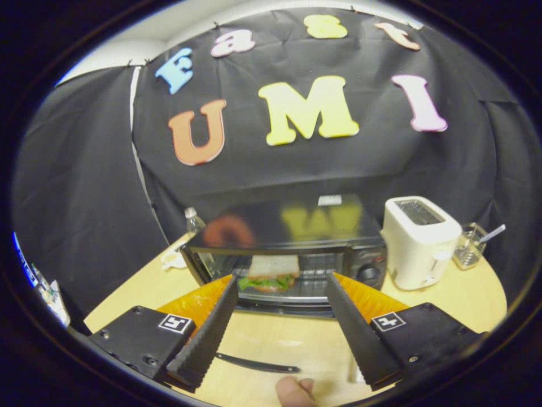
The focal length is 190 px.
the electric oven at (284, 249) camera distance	0.255 meters.
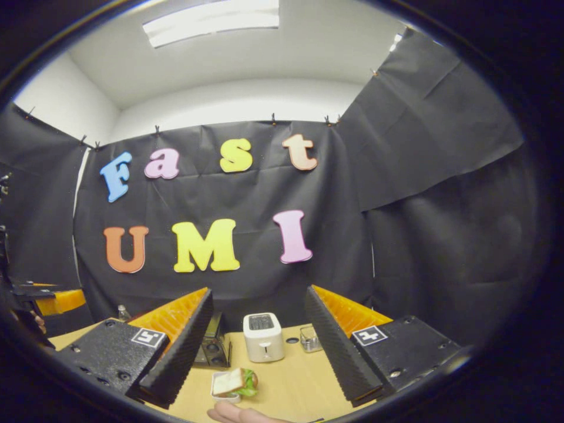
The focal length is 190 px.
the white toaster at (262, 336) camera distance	0.511 meters.
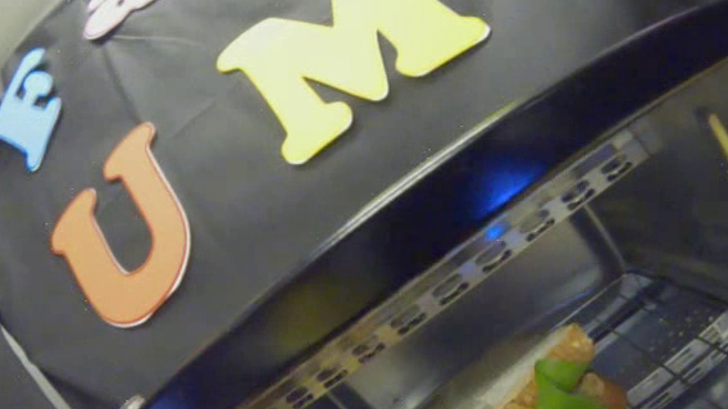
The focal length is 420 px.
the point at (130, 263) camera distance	0.665 meters.
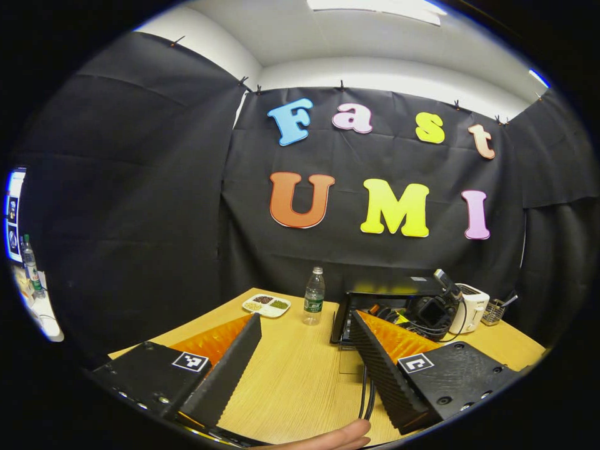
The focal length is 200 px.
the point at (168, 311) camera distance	0.643 meters.
